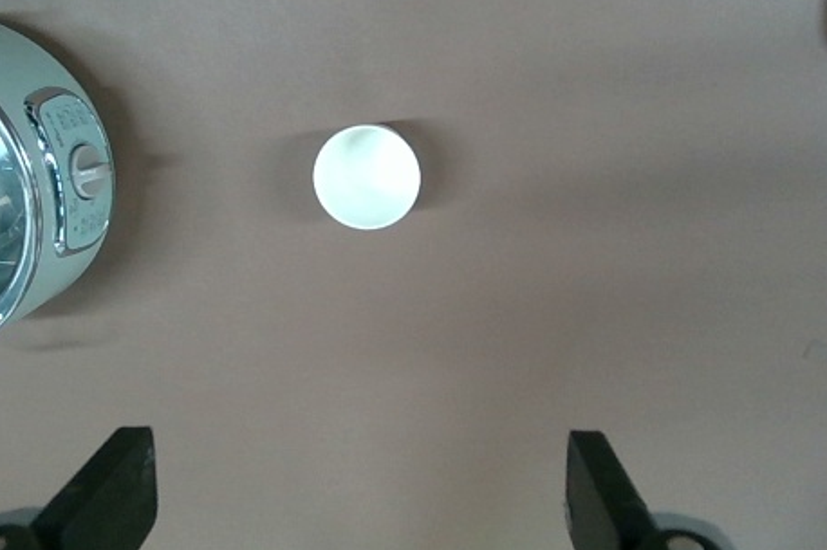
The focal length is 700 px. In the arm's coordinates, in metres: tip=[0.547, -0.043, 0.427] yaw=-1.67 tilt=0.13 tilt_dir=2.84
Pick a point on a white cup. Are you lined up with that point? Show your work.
White cup: at (365, 168)
Going straight down, the gripper lands at: (403, 180)
Offset right in the picture ≈ -0.029 m
Offset up in the picture ≈ 0.008 m
Picture right, in the arm's axes = (cos(yaw), sin(yaw)) = (cos(-1.67), sin(-1.67)) = (-0.099, -0.995)
Picture up, in the arm's axes = (-sin(yaw), cos(yaw)) = (0.995, -0.099)
Move = offset right × picture right + offset up × picture up = -0.029 × (-0.099, -0.995) + 0.008 × (0.995, -0.099) = (0.011, 0.028) m
New position = tip + move = (0.547, -0.043) + (0.011, 0.028) = (0.558, -0.015) m
Length of the move = √(0.011² + 0.028²) = 0.030 m
Lined up (within 0.02 m)? 0.030 ≥ 0.02, so no
